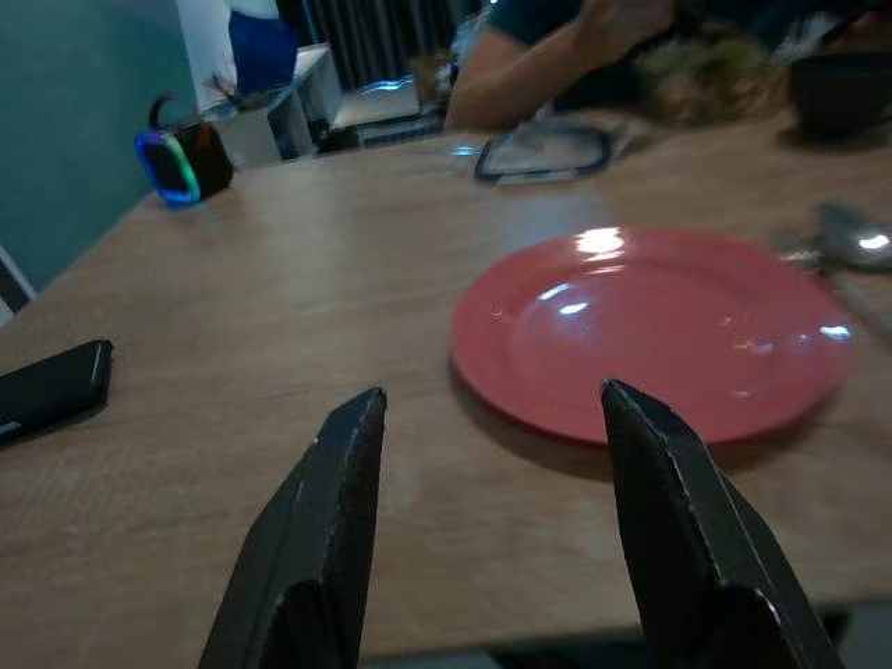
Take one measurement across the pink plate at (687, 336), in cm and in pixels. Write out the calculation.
Actual size ~ 20.0 cm
Opposite edges: (452, 336), (849, 336)
Apparent size = 849 - 452 = 397 px
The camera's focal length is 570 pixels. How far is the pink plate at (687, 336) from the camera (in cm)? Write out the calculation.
Depth = focal length * actual size / apparent size = 570 * 20.0 / 397 = 28.7 cm
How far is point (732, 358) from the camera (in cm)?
28.5
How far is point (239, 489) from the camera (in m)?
0.29
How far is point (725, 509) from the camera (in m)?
0.07
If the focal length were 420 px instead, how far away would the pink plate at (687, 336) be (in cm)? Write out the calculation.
Depth = focal length * actual size / apparent size = 420 * 20.0 / 397 = 21.2 cm
